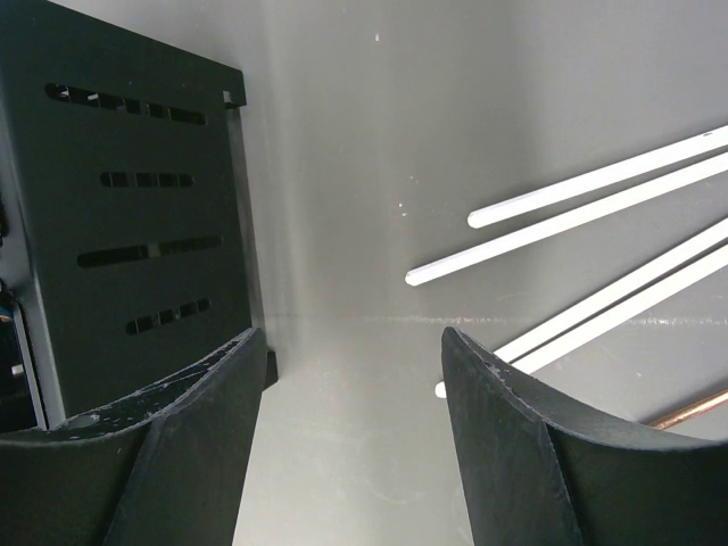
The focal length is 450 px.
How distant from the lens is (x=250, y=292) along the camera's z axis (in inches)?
10.87

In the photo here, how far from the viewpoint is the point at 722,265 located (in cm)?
17.8

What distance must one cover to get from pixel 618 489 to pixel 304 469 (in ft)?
0.885

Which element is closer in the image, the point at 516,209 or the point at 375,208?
the point at 516,209

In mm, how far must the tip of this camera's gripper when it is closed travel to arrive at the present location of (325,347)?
120

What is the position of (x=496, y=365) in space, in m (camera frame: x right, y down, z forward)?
(0.032, 0.021, 0.107)

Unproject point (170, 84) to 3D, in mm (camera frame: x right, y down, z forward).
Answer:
(-92, -91, 210)

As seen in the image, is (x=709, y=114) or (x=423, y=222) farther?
(x=423, y=222)

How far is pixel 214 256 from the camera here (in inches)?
9.30

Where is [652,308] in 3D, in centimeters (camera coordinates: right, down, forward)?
(12.6, 1.4, 19.2)

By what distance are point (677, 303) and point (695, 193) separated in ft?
0.150

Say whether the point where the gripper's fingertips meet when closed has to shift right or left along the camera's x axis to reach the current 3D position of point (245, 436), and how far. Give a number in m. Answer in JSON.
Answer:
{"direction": "left", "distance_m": 0.029}

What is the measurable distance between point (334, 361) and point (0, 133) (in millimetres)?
185

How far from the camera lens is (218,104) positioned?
9.45 inches

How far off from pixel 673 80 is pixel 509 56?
66 millimetres

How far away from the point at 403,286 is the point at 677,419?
5.44 inches

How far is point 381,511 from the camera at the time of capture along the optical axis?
272 millimetres

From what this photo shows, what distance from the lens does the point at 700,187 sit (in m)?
0.177

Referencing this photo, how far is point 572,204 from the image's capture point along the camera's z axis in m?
0.197

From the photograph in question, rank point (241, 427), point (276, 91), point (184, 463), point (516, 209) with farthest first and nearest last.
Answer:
point (276, 91) → point (516, 209) → point (241, 427) → point (184, 463)

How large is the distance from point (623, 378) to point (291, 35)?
240mm

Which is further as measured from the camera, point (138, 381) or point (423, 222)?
point (423, 222)

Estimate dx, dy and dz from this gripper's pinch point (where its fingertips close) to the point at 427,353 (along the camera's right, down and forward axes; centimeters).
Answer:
(3.8, 2.1, 9.1)

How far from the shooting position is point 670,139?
0.179 meters

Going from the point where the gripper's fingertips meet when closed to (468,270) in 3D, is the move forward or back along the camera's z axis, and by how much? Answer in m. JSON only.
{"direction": "forward", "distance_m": 0.074}

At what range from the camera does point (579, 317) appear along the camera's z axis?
0.668ft

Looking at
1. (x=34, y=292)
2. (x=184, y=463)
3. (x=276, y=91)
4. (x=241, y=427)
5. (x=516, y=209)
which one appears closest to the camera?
(x=184, y=463)
